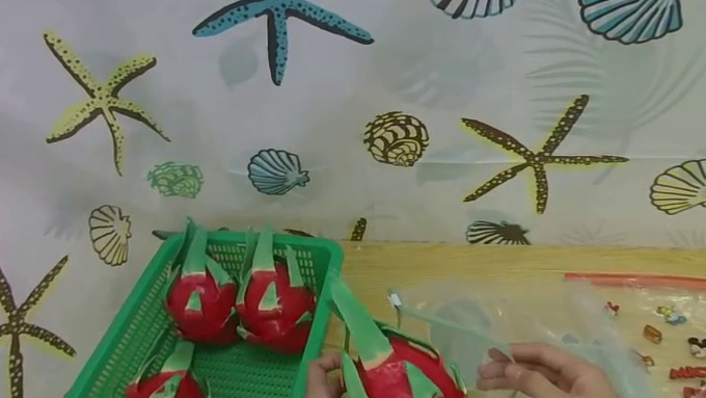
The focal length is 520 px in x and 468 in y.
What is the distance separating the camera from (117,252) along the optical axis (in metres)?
0.75

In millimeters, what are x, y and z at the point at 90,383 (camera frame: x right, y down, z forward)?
(-299, 232, 600)

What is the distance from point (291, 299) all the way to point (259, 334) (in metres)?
0.06

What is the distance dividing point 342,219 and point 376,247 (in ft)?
0.24

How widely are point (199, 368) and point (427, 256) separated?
1.192 ft

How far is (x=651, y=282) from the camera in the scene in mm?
702

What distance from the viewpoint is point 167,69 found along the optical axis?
24.44 inches

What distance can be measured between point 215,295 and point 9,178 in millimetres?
282

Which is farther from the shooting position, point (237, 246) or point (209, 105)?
point (237, 246)

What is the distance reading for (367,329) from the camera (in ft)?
1.54

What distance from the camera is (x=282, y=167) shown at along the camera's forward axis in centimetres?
69.7

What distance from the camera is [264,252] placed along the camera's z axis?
683mm

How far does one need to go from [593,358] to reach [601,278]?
128mm

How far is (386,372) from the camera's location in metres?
0.46

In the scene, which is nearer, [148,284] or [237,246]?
[148,284]

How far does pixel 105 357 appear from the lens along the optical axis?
0.62 metres

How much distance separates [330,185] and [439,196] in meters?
0.15

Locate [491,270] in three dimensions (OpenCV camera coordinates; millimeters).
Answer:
(198, 113, 759)

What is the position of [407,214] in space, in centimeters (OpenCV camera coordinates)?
(8.0, 2.5, 77.0)

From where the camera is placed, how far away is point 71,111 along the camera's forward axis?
58.1cm
